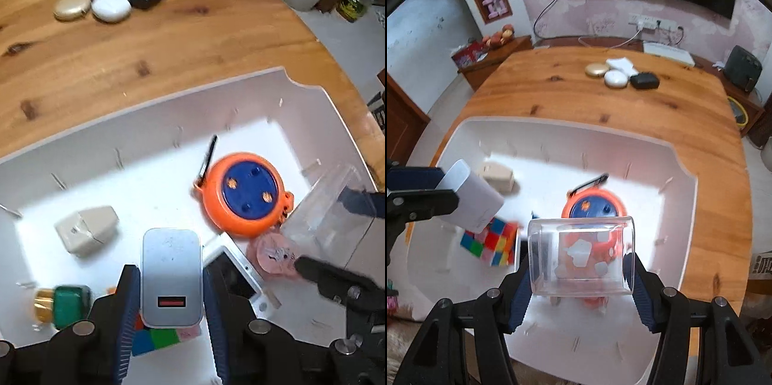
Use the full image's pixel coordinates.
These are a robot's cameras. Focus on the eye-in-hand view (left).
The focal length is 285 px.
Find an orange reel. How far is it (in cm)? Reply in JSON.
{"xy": [242, 195], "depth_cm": 23.8}
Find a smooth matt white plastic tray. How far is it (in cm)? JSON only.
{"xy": [122, 150], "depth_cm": 23.9}
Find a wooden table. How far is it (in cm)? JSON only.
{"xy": [30, 76], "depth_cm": 28.7}
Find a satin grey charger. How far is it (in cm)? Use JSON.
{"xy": [170, 276], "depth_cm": 12.2}
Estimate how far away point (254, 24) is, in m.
0.34
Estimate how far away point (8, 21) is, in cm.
30.8
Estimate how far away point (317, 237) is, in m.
0.14
